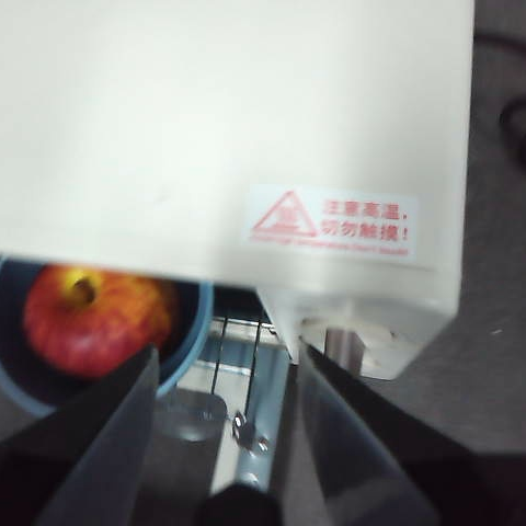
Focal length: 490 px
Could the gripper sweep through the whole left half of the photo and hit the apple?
Yes
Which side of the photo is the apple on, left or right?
Left
